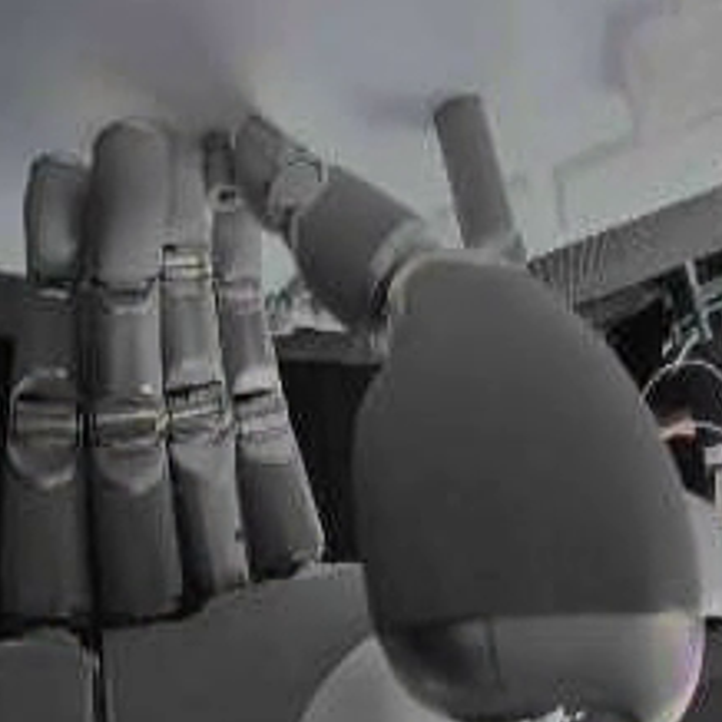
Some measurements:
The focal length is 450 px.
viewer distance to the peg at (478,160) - 119 mm.
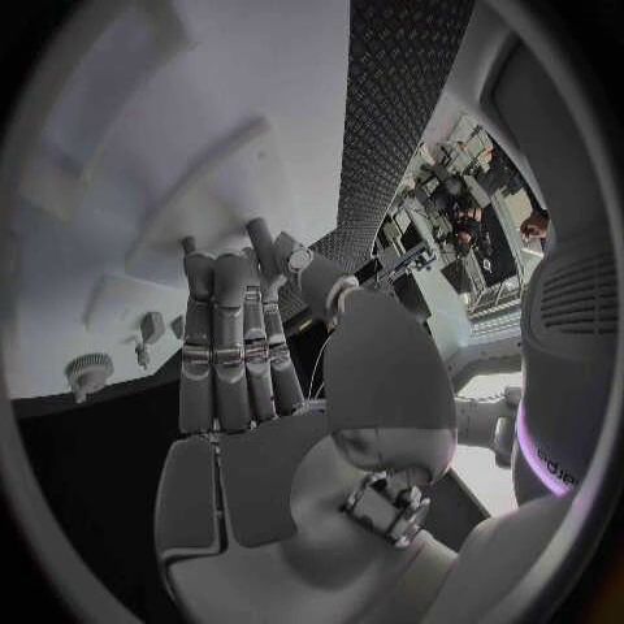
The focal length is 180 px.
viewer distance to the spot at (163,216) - 71 mm.
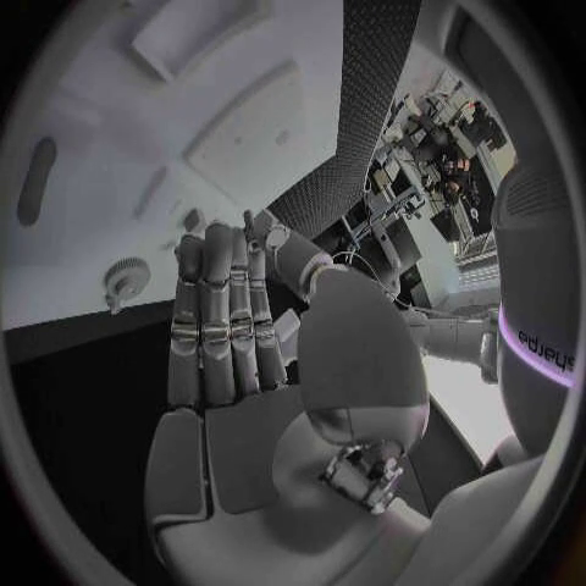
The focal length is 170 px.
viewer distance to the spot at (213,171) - 135 mm.
